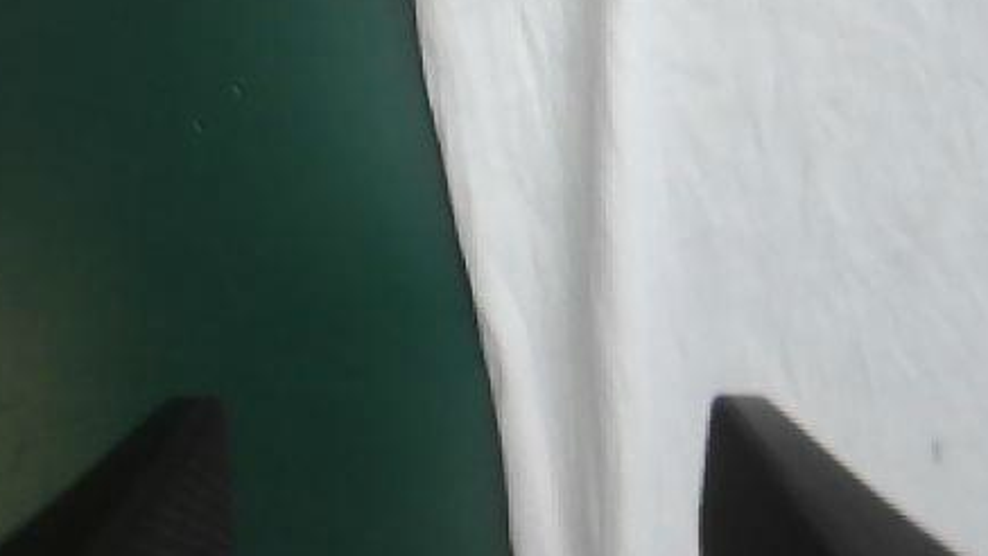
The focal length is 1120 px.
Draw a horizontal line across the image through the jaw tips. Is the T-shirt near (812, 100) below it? No.
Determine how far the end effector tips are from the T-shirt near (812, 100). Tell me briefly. 19.4cm from the fingertips.
